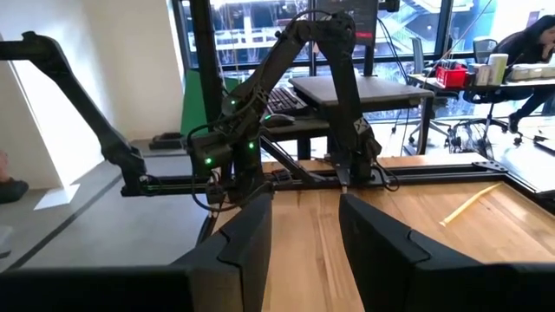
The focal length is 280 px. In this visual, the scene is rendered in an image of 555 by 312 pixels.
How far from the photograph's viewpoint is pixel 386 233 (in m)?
0.072

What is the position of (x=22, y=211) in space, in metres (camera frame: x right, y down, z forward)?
(-2.263, 0.478, 2.418)

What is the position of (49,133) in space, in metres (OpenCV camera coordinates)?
(-2.220, -0.226, 2.642)

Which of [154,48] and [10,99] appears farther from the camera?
[154,48]

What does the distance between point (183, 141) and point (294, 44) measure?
3.316 meters

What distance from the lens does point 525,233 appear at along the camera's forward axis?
0.541 m

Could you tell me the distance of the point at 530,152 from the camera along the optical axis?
9.469 feet

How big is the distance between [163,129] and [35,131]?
1392mm

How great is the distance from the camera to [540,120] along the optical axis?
3.537 meters

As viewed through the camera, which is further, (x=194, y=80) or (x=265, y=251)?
(x=194, y=80)

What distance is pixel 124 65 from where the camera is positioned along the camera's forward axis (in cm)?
338.5

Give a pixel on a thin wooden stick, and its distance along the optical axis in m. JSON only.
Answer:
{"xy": [463, 207], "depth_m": 0.626}

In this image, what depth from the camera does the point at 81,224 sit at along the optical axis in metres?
2.219

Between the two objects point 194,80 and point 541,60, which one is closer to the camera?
point 541,60

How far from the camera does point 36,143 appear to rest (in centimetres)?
258.3

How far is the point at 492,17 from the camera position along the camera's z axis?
3.294 metres

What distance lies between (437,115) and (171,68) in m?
3.286

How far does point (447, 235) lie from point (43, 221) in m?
2.878
